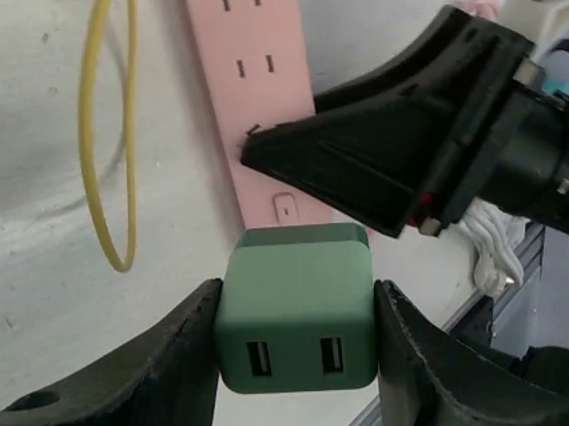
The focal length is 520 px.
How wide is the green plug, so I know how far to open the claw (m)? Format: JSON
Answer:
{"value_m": 0.037}
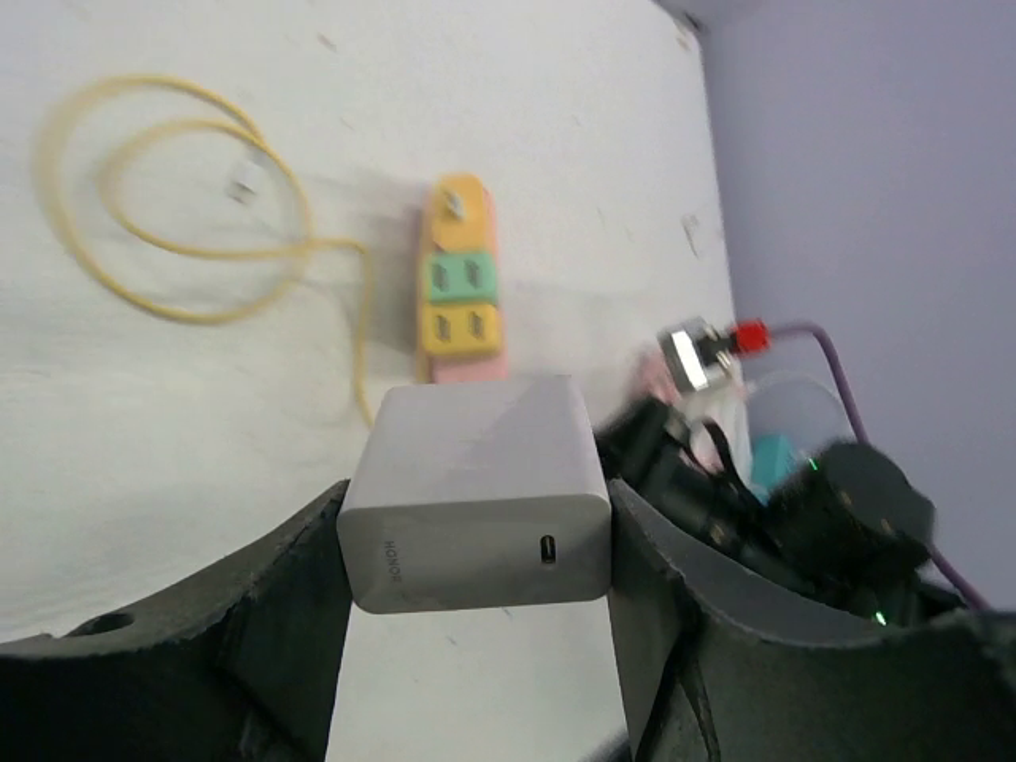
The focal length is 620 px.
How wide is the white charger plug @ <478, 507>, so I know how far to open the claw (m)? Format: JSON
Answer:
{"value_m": 0.050}
